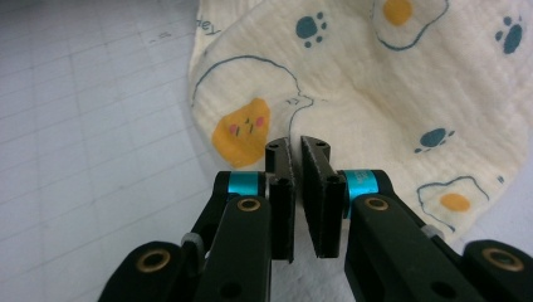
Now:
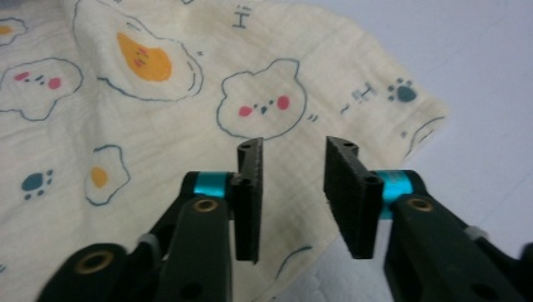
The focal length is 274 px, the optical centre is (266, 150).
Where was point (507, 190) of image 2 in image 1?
out of view
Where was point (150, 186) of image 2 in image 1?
hidden
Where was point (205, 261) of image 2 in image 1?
on the gripper
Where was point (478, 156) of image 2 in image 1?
out of view
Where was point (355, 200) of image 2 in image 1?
on the gripper
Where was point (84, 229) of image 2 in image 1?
hidden
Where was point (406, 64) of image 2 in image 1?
out of view
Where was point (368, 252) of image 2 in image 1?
on the gripper
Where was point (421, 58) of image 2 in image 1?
out of view
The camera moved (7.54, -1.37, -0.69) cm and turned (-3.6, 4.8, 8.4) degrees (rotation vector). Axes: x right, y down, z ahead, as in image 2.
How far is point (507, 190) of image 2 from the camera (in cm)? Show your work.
In image 1: out of view, so can't triangulate
Depth ~ 13.2 cm
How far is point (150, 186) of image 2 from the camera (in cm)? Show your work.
In image 1: hidden, so can't triangulate
Depth ~ 12.1 cm
